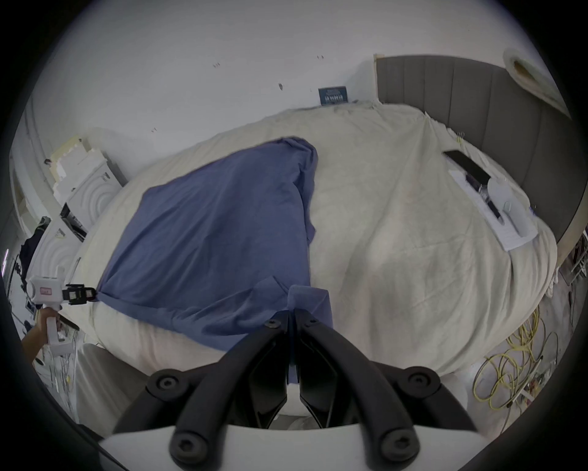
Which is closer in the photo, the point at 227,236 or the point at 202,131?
the point at 227,236

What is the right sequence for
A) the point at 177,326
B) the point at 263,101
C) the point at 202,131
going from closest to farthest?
the point at 177,326 < the point at 263,101 < the point at 202,131

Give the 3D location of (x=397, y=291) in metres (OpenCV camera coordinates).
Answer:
(0.111, 0.059, 0.160)

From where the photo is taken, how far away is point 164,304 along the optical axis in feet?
0.696

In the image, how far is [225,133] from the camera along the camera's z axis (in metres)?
0.871

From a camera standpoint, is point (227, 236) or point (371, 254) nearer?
point (371, 254)

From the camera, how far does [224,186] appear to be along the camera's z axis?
35.3 centimetres

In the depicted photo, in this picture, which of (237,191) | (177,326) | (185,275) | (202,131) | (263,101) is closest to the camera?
(177,326)

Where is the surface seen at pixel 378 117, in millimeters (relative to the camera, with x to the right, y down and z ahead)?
(306, -432, 492)

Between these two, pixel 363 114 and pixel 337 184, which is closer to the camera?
pixel 337 184

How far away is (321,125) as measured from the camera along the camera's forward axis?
0.517m

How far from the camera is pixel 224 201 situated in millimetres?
316

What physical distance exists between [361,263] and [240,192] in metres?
0.258

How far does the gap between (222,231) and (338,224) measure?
185 millimetres

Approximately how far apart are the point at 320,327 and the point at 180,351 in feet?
0.744

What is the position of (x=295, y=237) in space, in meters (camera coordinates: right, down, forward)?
(0.001, 0.002, 0.237)

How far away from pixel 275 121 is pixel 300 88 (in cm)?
38.6

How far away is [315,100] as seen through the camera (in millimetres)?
872

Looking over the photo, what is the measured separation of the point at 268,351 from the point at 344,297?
12.5 cm

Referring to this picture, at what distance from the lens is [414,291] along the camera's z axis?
15.4 centimetres

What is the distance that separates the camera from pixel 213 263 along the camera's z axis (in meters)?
0.243

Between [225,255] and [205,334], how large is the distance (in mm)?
117

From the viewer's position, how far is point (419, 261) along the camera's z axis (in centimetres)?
17.2
